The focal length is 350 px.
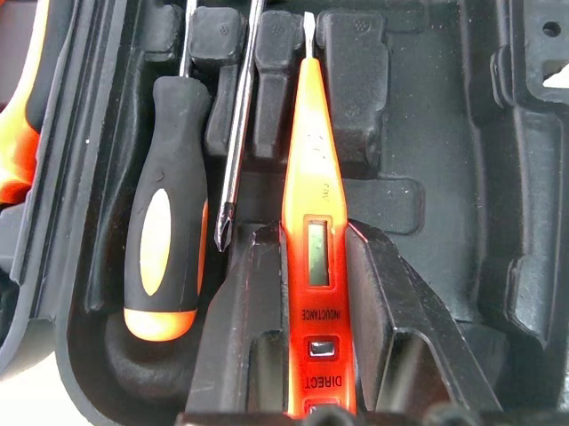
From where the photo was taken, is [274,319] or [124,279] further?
[124,279]

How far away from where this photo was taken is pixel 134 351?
10.9 cm

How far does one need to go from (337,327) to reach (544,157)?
0.252ft

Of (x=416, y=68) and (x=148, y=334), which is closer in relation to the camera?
(x=148, y=334)

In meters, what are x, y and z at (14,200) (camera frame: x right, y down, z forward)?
(-0.089, -0.005, 0.115)

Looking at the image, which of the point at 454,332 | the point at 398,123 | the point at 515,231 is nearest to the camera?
the point at 454,332

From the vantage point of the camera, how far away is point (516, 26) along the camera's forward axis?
0.104 metres

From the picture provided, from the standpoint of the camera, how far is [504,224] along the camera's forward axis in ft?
0.347

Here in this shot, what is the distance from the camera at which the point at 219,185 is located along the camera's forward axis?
0.118 meters

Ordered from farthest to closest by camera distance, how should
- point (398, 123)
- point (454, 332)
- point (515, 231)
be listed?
point (398, 123) → point (515, 231) → point (454, 332)

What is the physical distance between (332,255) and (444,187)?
0.056 meters

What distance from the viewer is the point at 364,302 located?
72 millimetres

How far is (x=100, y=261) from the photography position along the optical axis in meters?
0.108

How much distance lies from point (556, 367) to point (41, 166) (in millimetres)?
155

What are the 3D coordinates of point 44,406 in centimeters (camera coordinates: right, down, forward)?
(-8.7, 7.0, 12.7)

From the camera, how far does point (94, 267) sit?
10.8cm

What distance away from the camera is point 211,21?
4.60 inches

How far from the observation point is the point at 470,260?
114 millimetres

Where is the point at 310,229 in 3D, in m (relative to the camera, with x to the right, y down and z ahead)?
(0.006, 0.004, 0.087)

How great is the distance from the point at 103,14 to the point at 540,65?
136mm

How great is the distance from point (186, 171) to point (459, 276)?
94 millimetres

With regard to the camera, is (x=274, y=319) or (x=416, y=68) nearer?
(x=274, y=319)
